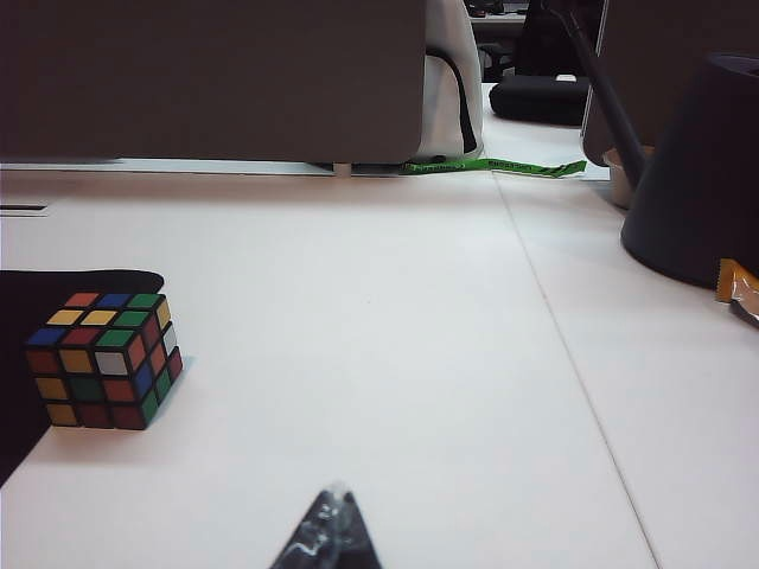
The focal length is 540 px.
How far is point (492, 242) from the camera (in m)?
0.530
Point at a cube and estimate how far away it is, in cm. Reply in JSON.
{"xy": [103, 358], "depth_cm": 28.7}
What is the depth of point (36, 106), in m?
0.667
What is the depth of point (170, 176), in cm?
69.5
